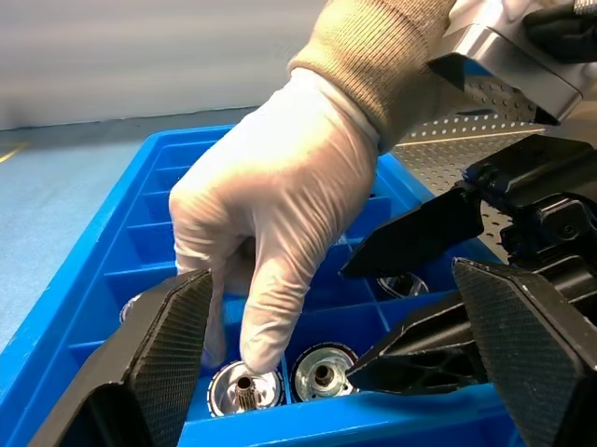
camera to the blue tray located at (112, 270) distance pls
206 mm
Let me know how far beyond the surface at (505, 325) the surface at (426, 56) sits along the viewing direction.
48 mm
distance camera the surface at (144, 357)
65 mm
What depth would a depth sensor at the camera report for the surface at (553, 315)?
68 mm
Is the surface at (529, 46) farther from the camera than the surface at (545, 333)? Answer yes or no.
yes
distance camera the surface at (187, 310)
84 mm
